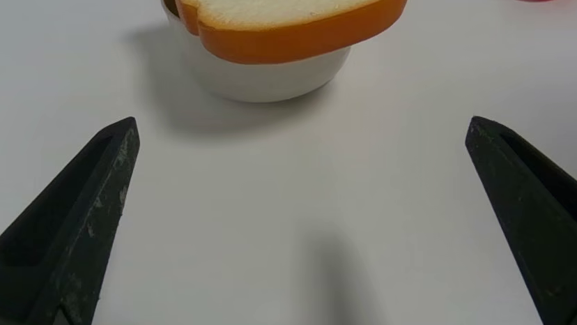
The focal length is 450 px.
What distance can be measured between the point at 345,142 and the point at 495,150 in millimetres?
133

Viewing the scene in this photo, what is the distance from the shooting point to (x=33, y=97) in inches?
11.16

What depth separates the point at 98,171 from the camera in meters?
0.092

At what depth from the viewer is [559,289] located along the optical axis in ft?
0.280

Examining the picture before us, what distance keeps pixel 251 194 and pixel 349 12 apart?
0.097m

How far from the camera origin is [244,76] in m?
0.231

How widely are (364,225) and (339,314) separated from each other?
0.042 metres

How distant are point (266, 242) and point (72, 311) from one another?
0.428 feet

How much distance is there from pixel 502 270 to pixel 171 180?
0.512ft

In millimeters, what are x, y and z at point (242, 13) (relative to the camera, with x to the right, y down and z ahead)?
(-19, -61, 179)

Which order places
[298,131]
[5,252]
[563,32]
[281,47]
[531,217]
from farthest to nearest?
[563,32] > [298,131] > [281,47] > [531,217] > [5,252]

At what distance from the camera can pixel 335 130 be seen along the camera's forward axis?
244 mm

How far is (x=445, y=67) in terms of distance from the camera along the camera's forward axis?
270 mm

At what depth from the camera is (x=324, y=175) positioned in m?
0.225

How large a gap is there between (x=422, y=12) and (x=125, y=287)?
0.835 ft

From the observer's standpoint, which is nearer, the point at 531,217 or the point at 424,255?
the point at 531,217

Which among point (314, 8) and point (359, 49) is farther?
point (359, 49)

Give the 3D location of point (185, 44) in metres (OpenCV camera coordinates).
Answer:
(-0.056, -0.064, 0.238)

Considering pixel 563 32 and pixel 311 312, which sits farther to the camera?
pixel 563 32

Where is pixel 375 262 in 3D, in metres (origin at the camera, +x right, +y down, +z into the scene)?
(0.036, 0.042, 0.194)

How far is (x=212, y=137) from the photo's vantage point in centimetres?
24.7

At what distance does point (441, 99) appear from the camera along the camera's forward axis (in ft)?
0.829

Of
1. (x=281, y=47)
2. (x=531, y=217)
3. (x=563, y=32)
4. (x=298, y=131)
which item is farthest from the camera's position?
(x=563, y=32)
